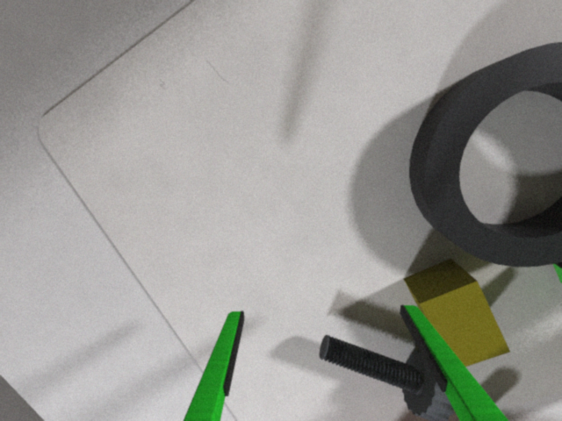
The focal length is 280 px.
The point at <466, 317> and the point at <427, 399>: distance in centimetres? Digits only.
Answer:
5.7
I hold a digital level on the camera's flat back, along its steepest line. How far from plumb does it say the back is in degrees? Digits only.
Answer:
74
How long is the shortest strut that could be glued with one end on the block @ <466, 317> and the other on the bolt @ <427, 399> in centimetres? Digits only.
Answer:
0.4
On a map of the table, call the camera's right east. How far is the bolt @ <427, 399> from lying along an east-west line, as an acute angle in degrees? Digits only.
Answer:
19
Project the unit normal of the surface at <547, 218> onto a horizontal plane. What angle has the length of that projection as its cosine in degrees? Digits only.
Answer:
0
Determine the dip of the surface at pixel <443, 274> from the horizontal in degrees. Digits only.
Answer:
90
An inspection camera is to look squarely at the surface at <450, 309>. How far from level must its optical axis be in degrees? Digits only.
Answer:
90
